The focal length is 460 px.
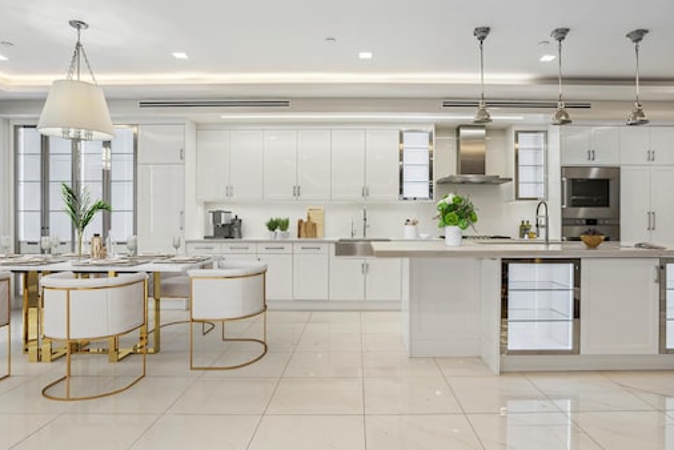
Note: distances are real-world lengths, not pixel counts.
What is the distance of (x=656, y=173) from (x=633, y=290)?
10.7 ft

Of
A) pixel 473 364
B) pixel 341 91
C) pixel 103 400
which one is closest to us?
pixel 103 400

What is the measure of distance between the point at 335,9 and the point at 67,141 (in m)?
4.32

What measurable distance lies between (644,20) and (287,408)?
13.5 feet

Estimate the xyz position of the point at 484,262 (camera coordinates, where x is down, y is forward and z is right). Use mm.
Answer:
(303, 3634, 1176)

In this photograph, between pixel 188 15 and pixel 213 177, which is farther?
pixel 213 177

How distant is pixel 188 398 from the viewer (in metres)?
2.98

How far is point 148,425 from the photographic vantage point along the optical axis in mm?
2588

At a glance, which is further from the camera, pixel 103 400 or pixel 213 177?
pixel 213 177

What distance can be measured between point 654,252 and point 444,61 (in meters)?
2.75

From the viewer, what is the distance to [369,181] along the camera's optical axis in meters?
6.13

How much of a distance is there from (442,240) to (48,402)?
342 centimetres

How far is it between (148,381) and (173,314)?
2385 millimetres

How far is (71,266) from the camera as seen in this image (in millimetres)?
3655

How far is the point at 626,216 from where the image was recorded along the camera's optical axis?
5.73 m

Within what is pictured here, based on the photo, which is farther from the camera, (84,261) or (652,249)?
(84,261)

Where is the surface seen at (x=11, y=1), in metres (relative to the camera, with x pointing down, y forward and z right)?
(-1.71, 3.76, -2.48)

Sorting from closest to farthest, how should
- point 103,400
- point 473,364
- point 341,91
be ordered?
point 103,400
point 473,364
point 341,91

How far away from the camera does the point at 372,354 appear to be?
3.91 m

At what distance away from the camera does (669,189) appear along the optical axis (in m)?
5.72

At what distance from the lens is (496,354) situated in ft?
11.0

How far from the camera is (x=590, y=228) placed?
18.9ft

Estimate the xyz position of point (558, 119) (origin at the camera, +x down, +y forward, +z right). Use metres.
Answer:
(-0.92, 3.92, 1.92)
